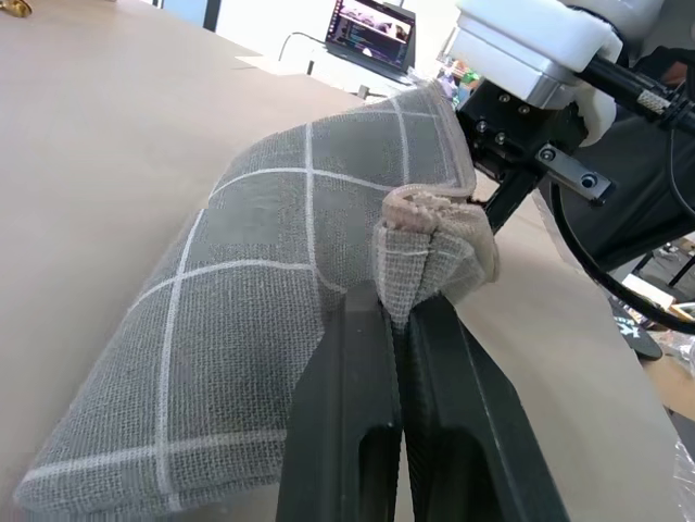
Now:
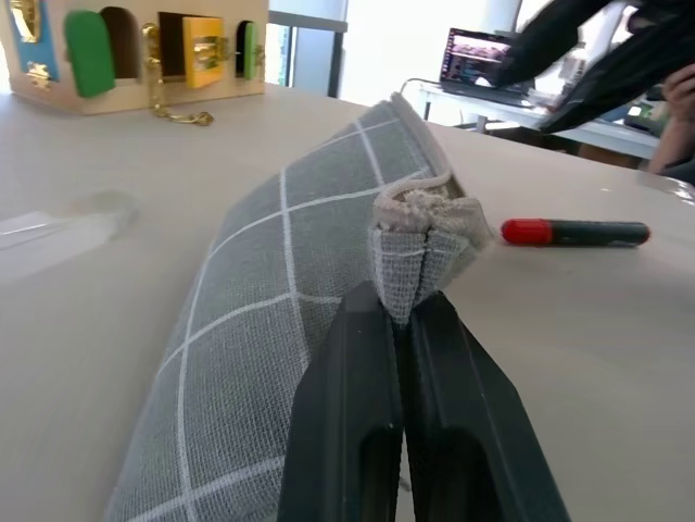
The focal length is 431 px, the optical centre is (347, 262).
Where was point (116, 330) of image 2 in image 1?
out of view
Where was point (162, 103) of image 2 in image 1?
out of view
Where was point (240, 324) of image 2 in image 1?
moved
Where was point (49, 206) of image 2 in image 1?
out of view
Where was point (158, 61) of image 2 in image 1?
out of view
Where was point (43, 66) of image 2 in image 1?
out of view
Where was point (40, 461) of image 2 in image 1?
out of view
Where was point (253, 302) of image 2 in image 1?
moved
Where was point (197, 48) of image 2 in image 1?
out of view
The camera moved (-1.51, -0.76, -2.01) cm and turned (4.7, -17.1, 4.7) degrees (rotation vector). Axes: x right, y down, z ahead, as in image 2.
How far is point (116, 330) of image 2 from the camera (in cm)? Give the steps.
Same point in image 1: out of view, so can't triangulate
Depth ≈ 16.7 cm
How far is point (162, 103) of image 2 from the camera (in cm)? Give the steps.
Same point in image 1: out of view, so can't triangulate
Depth ≈ 47.4 cm
